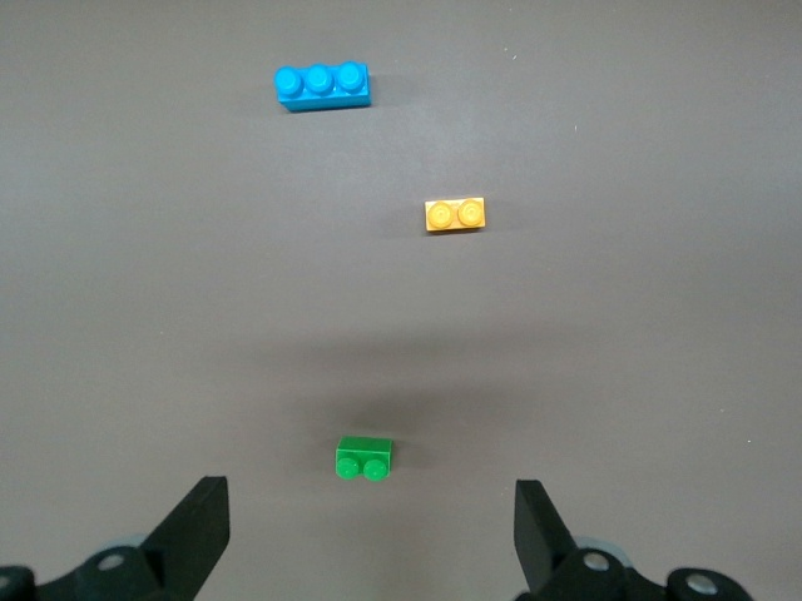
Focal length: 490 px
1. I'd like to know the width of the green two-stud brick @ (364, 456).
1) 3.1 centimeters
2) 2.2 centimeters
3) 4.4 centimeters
3
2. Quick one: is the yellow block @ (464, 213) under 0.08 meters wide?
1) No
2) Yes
2
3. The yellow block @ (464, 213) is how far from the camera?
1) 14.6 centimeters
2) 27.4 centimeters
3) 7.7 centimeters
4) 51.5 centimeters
4
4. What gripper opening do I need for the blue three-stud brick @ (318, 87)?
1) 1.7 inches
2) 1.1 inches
1
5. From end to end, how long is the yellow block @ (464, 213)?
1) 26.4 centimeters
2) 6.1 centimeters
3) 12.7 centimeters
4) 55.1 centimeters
2
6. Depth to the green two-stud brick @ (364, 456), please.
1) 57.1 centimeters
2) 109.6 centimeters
1
